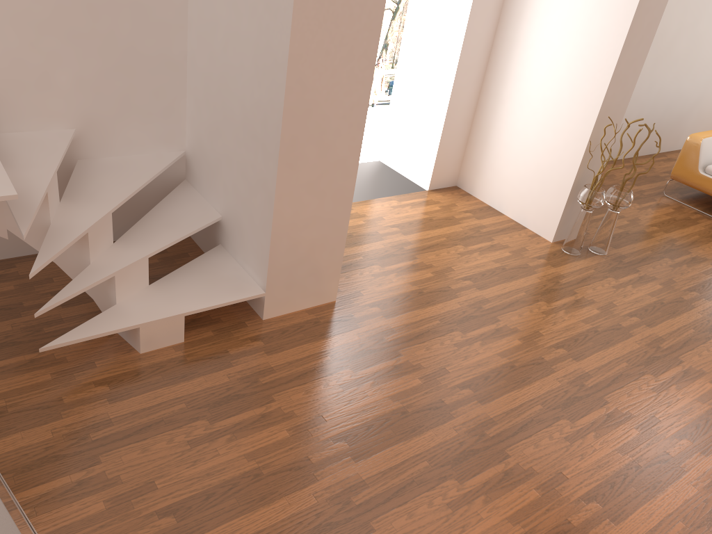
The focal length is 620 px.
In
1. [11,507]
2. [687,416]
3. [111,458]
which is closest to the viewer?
[11,507]

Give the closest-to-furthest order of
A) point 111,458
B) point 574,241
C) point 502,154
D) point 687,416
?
point 111,458
point 687,416
point 574,241
point 502,154

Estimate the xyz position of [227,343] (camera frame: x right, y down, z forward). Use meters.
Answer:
(-0.68, 0.40, 3.25)

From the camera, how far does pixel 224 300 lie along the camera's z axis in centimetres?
326

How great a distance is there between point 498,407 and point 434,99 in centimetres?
295

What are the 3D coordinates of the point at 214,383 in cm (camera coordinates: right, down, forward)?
(-68, 56, 298)

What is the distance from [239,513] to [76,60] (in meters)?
2.47

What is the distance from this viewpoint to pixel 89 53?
330cm

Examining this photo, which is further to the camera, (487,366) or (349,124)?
(487,366)

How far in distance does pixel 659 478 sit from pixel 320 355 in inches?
68.3

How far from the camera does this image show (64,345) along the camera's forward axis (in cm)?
279

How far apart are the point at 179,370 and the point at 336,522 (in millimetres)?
1100

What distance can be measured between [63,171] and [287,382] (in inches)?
71.0

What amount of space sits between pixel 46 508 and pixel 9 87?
2.11 metres

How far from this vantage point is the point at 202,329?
3.31 metres

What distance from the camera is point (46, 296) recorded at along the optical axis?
335 centimetres

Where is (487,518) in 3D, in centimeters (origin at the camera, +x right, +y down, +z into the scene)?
(54, 104, 255)

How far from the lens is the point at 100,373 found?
2.91 meters

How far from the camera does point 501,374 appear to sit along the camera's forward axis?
11.1ft

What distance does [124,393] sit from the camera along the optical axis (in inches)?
111

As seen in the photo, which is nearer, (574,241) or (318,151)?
(318,151)

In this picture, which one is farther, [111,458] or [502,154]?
[502,154]

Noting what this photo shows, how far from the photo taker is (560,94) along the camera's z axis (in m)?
4.62
